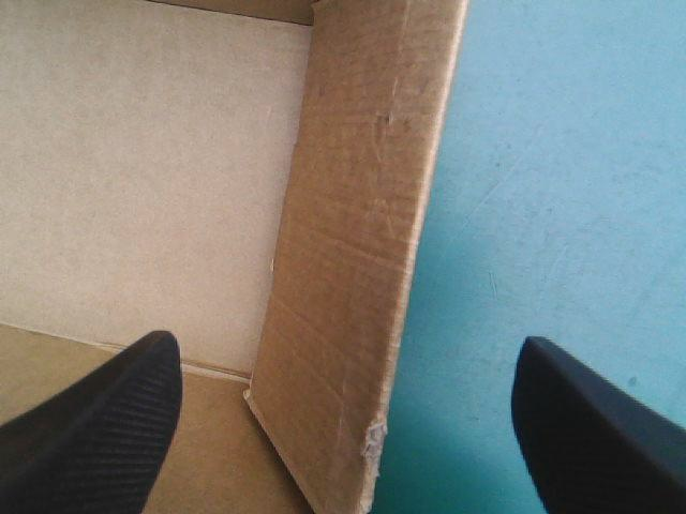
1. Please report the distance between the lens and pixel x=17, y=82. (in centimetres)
27.0 cm
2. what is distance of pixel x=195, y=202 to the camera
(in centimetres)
26.3 cm
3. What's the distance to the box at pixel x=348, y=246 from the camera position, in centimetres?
17.6 cm
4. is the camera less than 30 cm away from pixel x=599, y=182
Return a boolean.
true
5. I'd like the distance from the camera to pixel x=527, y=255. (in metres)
0.246 m
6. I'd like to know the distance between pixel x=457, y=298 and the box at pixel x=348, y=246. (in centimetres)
9.6 cm
